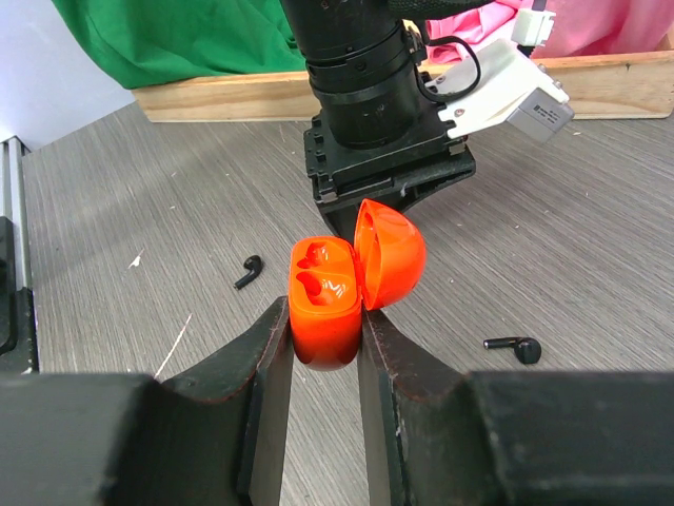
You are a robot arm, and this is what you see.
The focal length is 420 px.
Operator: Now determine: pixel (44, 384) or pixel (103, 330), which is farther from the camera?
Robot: pixel (103, 330)
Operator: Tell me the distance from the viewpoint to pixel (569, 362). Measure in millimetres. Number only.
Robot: 246
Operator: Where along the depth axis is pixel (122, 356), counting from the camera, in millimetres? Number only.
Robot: 319
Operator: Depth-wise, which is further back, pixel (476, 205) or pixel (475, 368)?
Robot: pixel (476, 205)
